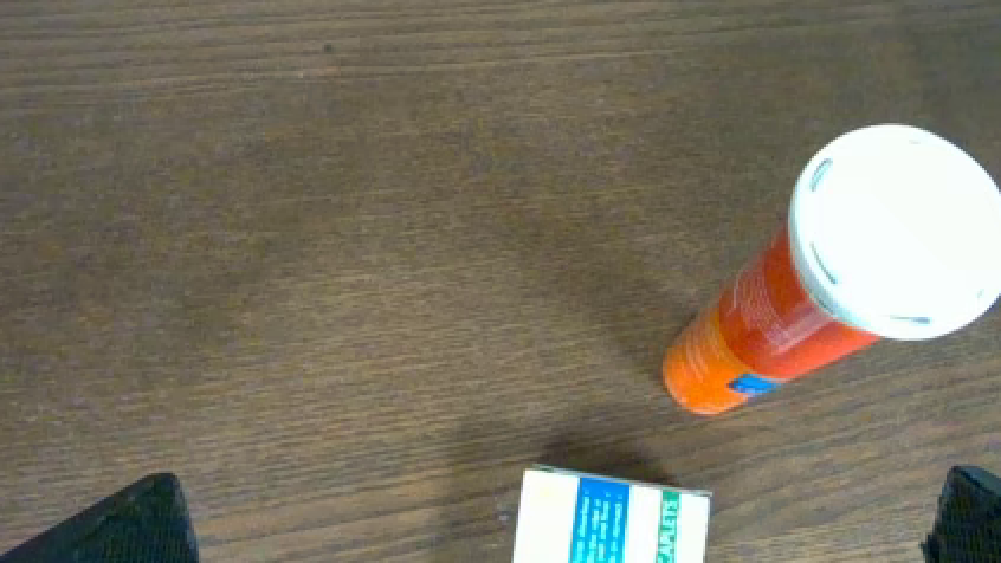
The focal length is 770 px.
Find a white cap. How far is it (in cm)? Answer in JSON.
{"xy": [902, 240], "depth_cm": 11.6}
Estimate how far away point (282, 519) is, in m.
0.23
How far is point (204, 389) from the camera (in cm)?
23.6
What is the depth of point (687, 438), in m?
0.24
